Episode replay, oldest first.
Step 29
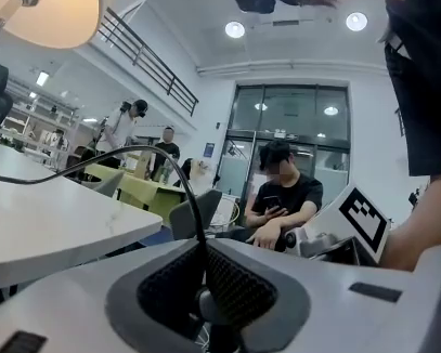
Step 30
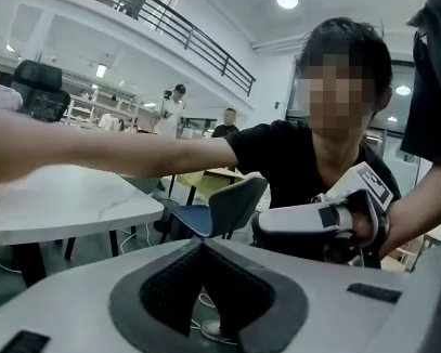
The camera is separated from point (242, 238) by 193 cm.
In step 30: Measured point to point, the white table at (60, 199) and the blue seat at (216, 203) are 69 cm apart.
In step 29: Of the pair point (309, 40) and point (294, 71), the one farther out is point (294, 71).
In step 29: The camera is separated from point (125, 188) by 116 cm.
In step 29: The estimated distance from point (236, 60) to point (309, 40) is 224 cm.
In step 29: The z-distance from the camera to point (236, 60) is 445 cm.
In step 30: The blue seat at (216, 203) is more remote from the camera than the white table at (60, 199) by 66 cm.
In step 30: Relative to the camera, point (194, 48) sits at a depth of 308 cm.
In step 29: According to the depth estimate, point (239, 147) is 470 cm from the camera.
